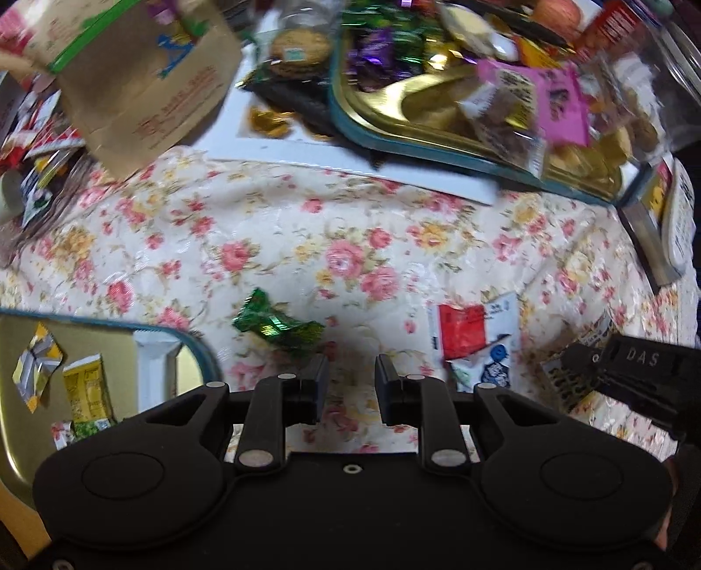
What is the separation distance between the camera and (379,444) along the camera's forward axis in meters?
0.227

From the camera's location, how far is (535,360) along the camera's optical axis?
24.4 cm

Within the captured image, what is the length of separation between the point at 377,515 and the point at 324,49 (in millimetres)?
277

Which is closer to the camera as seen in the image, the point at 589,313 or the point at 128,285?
the point at 128,285

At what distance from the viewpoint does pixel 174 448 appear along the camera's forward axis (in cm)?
5.7

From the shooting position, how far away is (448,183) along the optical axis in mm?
235

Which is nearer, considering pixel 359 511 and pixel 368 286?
pixel 359 511

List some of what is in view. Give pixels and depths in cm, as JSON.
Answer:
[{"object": "brown paper bag", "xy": [144, 75], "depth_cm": 16.5}, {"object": "green foil candy", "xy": [274, 322], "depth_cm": 21.7}, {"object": "red-and-white sachet", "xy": [465, 331], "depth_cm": 23.3}, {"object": "blue-and-white packet", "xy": [493, 366], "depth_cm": 22.4}]

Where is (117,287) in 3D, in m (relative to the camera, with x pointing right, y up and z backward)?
(-0.193, -0.002, -0.216)

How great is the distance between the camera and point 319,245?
0.781 ft

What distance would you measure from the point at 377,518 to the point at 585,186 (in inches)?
12.08

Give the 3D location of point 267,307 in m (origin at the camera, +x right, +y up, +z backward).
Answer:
(-0.060, -0.015, -0.220)

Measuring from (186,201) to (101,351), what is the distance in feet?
0.478

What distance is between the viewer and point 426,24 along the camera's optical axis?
18.7cm

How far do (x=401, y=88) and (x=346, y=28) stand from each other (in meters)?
0.066

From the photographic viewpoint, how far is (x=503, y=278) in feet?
0.816

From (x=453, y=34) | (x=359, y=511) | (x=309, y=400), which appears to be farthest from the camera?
(x=453, y=34)

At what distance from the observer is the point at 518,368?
0.243 meters
